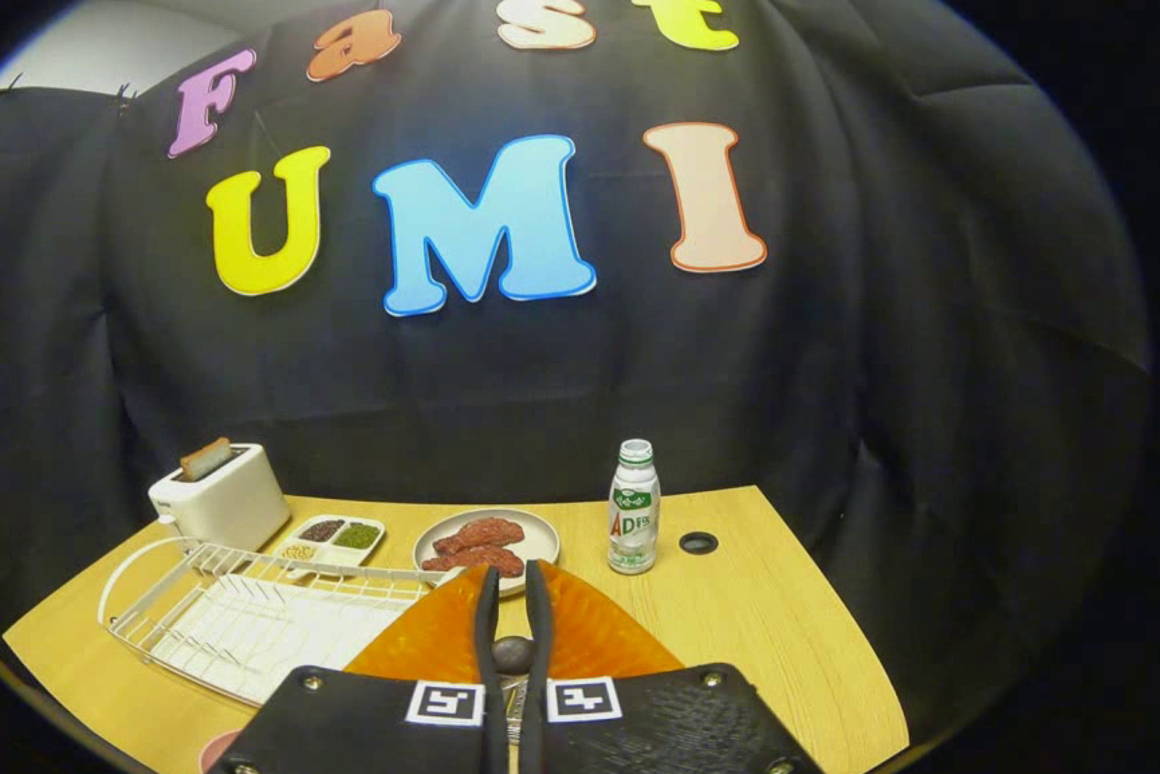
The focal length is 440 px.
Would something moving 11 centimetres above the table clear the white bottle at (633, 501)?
no
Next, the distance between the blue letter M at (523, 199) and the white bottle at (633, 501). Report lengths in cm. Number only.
52.2
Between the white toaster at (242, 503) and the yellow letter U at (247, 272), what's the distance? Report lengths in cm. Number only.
49.7
